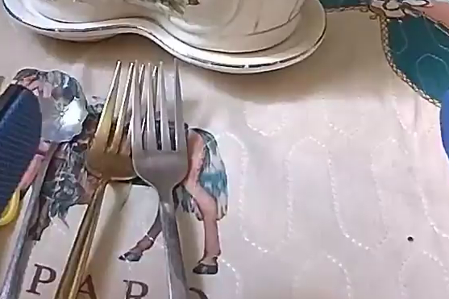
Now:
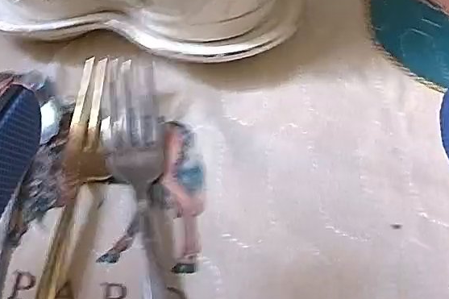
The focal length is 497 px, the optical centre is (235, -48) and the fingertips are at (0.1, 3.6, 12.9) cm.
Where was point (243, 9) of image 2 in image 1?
[270, 24]
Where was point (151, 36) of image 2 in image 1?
[180, 44]
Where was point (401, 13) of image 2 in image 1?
[418, 38]
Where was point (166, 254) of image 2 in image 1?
[188, 255]
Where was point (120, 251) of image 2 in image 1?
[143, 250]
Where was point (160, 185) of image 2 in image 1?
[182, 189]
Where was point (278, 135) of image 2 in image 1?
[298, 147]
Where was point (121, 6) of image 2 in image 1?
[152, 12]
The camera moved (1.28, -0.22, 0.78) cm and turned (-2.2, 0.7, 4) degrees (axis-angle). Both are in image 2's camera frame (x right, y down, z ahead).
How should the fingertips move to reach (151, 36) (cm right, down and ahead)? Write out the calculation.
Same point in image 1: (180, 44)
Lens distortion: small
Without the rotation = (180, 44) rotated by (2.2, -0.7, -4) degrees = (180, 28)
Shift in x = 180 − 151 = 29 px
Pixels from centre = 180 − 235 = -55 px
Depth = (focal length × move right − pixels from centre × move ahead) / shift = (497 × 1.28 − (-55) × 0.78) / 29 = (636.16 − (-42.9)) / 29 = 679.06 / 29 = 23.4 cm
Right of the camera = (x − centre x) × depth / focal length = (151 − 235) × 23.4 / 497 = -4.0 cm
Down from the camera = (y − centre y) × depth / focal length = (36 − (-48)) × 23.4 / 497 = 4.0 cm
Offset = (right, down, depth) − fingertips = (-4.0, 4.0, 23.4) − (0.1, 3.6, 12.9) = (-4.1, 0.4, 10.5) cm
Between the fingers? no
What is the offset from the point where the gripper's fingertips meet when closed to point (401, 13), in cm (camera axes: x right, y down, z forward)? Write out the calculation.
Same point in image 1: (418, 38)
Lens distortion: too large to triangulate
Estimated depth ≈ 28.3 cm
Right of the camera ≈ 9.9 cm
Down from the camera ≈ 3.6 cm
Offset = (right, down, depth) − fingertips = (9.9, 3.6, 28.3) − (0.1, 3.6, 12.9) = (9.8, 0.0, 15.4) cm
Between the fingers? no
